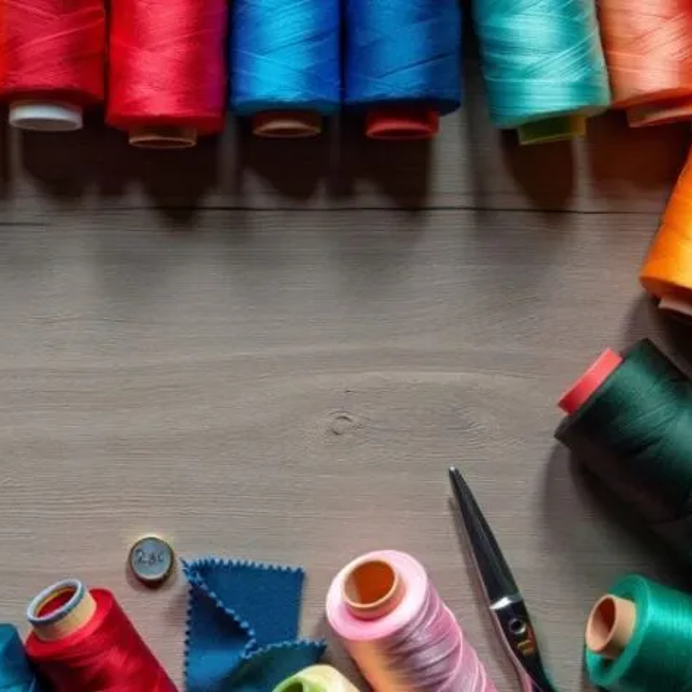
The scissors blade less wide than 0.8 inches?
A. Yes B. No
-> A
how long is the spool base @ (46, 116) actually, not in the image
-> 1.0 inches
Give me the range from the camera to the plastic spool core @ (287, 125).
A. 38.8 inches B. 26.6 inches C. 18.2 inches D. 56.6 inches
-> B
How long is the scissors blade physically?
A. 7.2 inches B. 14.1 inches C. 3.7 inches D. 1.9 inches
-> D
